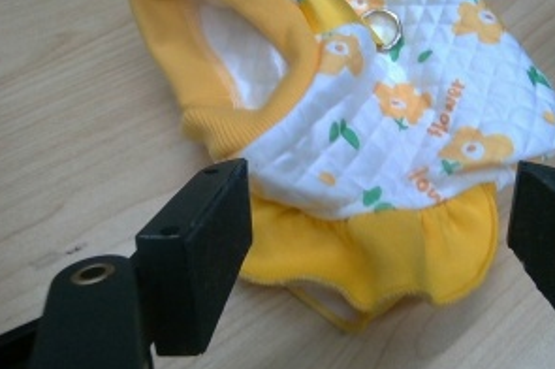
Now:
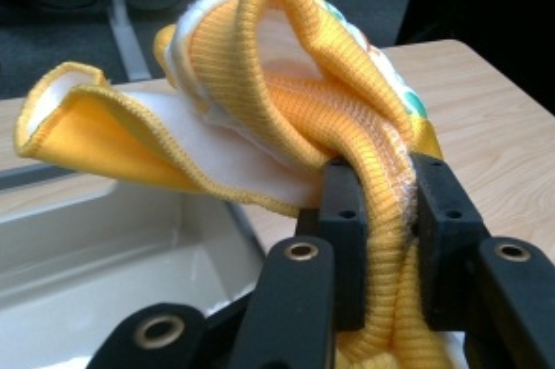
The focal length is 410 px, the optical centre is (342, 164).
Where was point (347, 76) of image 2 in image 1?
moved
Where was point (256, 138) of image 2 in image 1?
out of view
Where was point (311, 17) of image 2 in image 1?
moved
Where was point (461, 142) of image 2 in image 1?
out of view
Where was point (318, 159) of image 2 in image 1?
moved
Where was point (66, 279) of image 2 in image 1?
out of view
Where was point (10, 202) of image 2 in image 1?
out of view
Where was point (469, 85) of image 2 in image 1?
out of view
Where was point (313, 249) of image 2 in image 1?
on the gripper
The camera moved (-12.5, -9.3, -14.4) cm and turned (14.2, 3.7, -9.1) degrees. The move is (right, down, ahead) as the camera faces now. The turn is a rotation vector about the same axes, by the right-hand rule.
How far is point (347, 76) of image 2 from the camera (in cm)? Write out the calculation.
Same point in image 1: it moved, so can't triangulate
Depth by eye: about 9.6 cm
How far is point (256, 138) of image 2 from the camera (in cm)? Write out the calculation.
Same point in image 1: out of view, so can't triangulate
Depth by eye: about 10.1 cm
